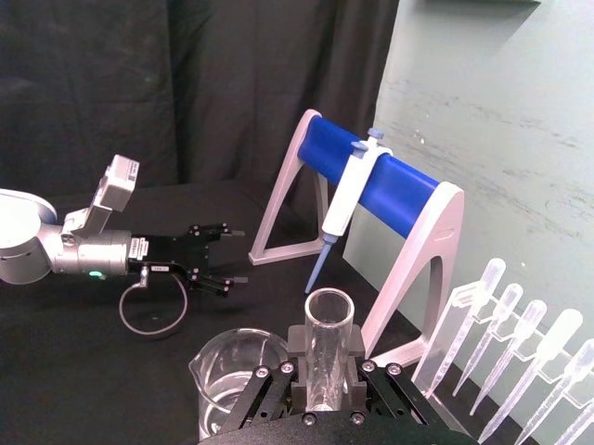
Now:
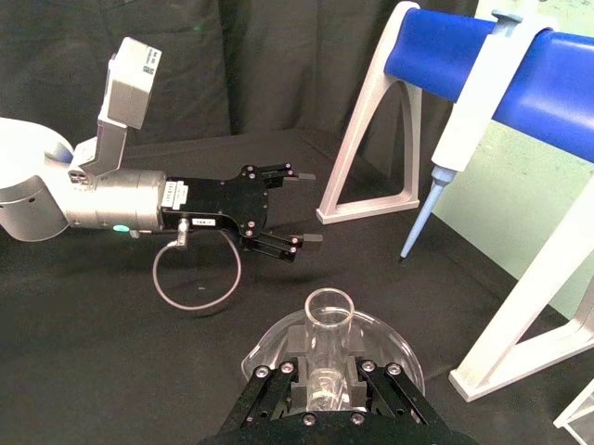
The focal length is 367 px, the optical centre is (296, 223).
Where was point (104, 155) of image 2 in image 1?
[91, 225]
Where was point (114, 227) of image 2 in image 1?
[90, 273]
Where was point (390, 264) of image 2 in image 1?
[301, 297]
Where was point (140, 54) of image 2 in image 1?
[126, 166]
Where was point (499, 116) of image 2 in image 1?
[362, 201]
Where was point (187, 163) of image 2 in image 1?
[140, 210]
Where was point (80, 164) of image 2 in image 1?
[71, 230]
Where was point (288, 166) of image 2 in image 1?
[224, 225]
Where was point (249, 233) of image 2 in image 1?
[194, 277]
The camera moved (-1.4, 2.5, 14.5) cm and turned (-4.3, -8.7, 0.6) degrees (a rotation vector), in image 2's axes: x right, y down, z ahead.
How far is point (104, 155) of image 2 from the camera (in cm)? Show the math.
Match in image 1: (91, 225)
Lens distortion: small
With the camera's turn undone = (91, 225) rotated by (4.3, 8.7, -0.6) degrees = (158, 200)
Shift in x = 158 - 104 = 54 px
Pixels from centre = 158 - 296 = -138 px
Depth = (focal length * move right - pixels from centre * move ahead) / shift = (367 * (-1.4) - (-138) * 14.5) / 54 = (-513.8 - (-2001)) / 54 = 1487.2 / 54 = 27.5 cm
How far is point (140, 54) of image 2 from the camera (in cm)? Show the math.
Match in image 1: (126, 166)
Lens distortion: small
With the camera's turn undone = (126, 166) rotated by (4.3, 8.7, -0.6) degrees = (187, 143)
Shift in y = 143 - 54 = 89 px
Pixels from centre = 143 - 223 = -80 px
Depth = (focal length * move down - pixels from centre * move ahead) / shift = (367 * 2.5 - (-80) * 14.5) / 89 = (917.5 - (-1160)) / 89 = 2077.5 / 89 = 23.3 cm
